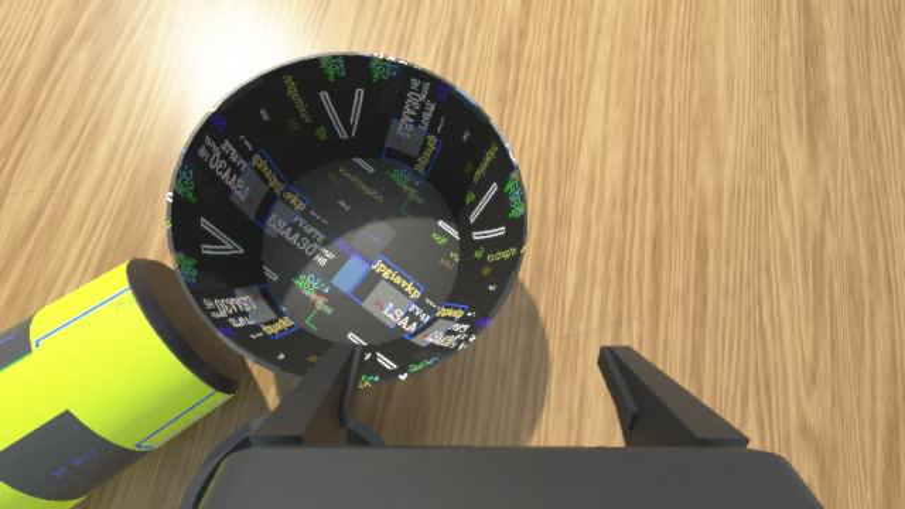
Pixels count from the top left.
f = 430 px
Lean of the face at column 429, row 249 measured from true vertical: 90°
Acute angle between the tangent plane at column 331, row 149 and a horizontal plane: 73°
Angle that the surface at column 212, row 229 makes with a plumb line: 12°
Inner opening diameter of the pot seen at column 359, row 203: 14.2 centimetres
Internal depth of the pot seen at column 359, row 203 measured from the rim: 7.1 centimetres
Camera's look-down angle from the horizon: 73°
